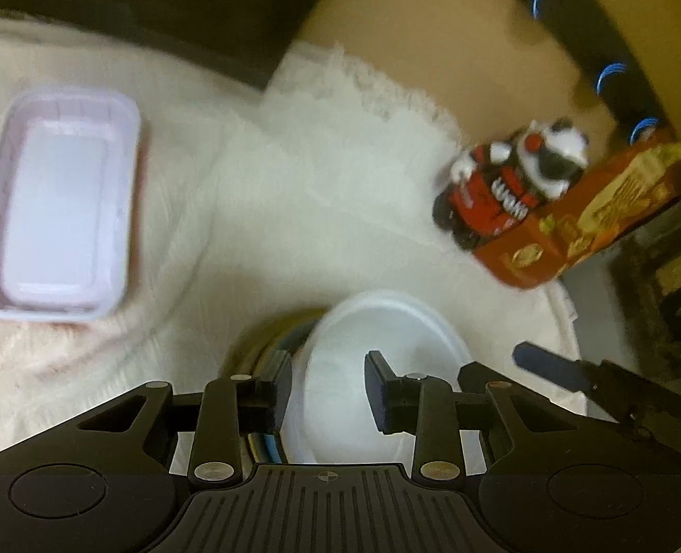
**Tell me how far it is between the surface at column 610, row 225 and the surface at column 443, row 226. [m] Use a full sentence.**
The surface at column 610, row 225 and the surface at column 443, row 226 sit about 0.25 m from each other.

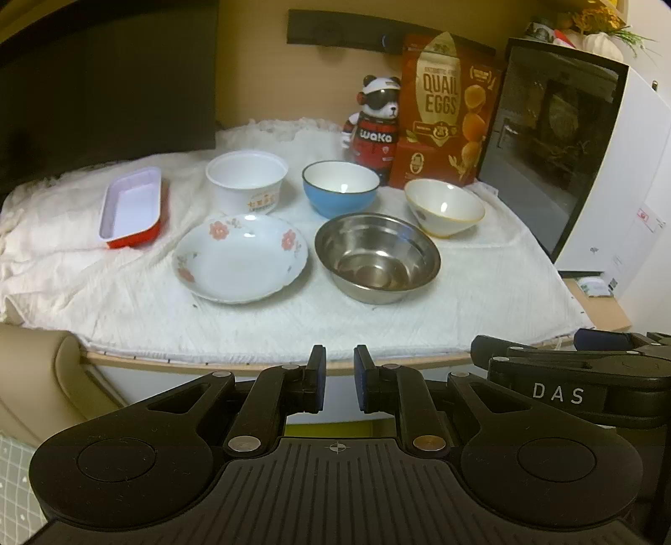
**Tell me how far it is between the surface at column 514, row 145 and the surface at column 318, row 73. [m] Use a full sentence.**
The surface at column 514, row 145 and the surface at column 318, row 73 sit about 0.47 m from each other.

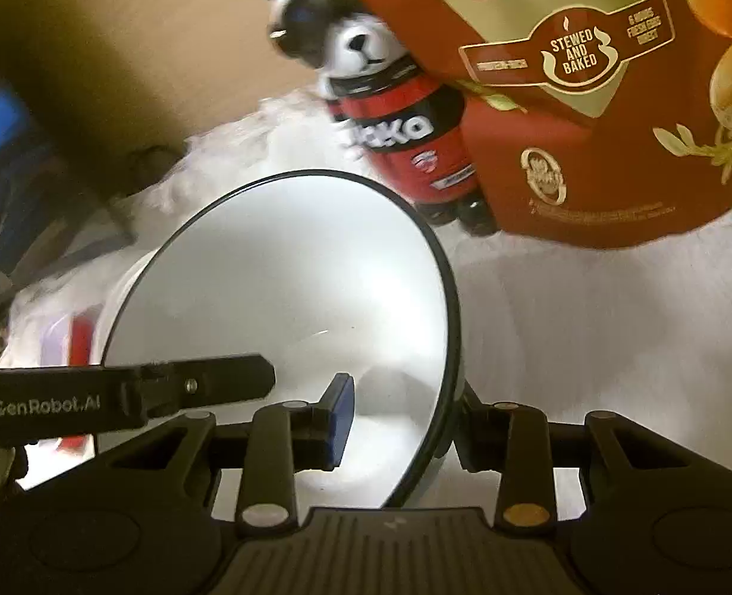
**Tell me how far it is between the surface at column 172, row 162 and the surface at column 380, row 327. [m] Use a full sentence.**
The surface at column 172, row 162 and the surface at column 380, row 327 sit about 0.48 m from each other.

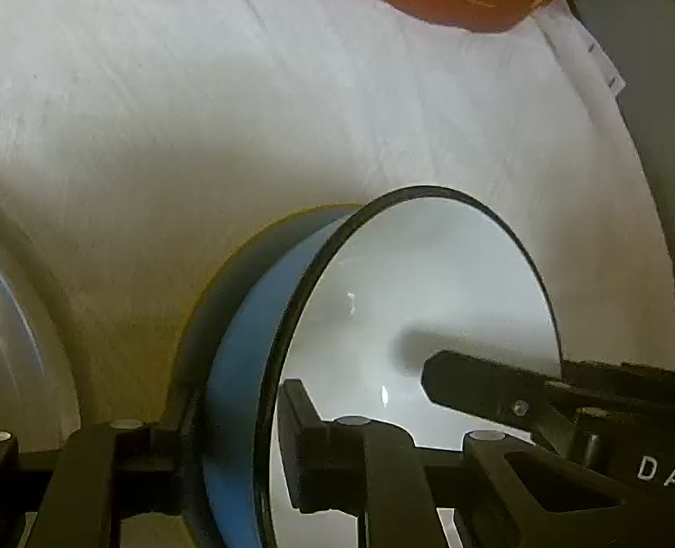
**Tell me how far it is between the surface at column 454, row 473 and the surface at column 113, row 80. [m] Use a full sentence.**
The surface at column 454, row 473 and the surface at column 113, row 80 sit about 0.23 m from each other.

